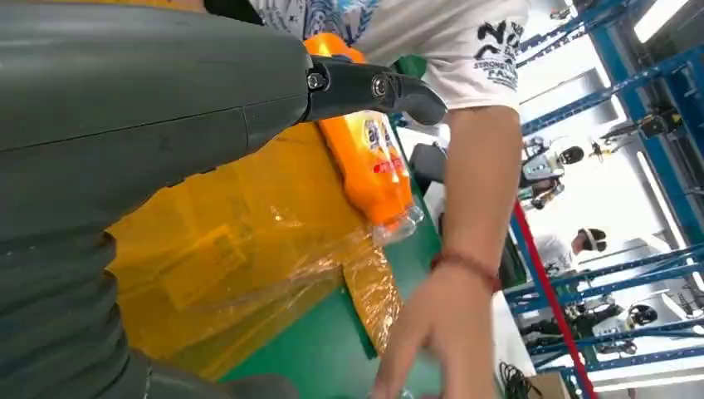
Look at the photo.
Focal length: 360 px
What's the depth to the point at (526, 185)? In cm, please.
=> 430.4 cm
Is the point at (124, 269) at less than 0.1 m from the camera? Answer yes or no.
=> No
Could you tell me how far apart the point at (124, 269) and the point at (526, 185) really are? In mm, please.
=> 4638 mm
